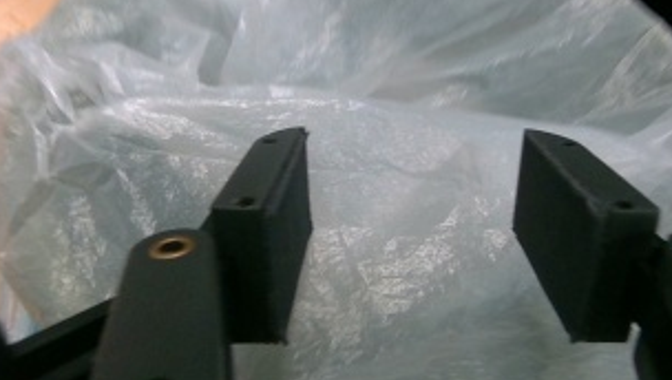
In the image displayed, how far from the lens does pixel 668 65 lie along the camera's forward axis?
0.170 metres

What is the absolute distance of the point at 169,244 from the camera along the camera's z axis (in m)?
0.077

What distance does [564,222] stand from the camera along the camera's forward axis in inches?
3.18

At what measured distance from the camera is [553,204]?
0.278 ft

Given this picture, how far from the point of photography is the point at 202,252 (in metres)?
0.074

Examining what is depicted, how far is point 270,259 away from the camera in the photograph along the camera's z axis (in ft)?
0.256

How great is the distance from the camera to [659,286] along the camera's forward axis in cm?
6.5

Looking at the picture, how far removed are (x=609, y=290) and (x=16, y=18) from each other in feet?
1.588

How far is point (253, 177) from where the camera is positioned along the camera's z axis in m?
0.086

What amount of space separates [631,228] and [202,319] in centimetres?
6.3

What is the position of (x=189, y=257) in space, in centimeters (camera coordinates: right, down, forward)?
(-2.1, 1.0, 7.3)

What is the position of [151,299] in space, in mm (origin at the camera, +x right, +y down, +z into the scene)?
(-23, 14, 65)

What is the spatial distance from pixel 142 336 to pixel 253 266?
23mm

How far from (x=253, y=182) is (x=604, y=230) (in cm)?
5.8

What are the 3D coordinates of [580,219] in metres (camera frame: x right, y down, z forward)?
(0.041, 0.005, 0.076)

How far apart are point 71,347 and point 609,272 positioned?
0.262 feet

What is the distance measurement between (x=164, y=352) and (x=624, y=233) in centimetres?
6.6

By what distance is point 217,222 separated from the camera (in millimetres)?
78
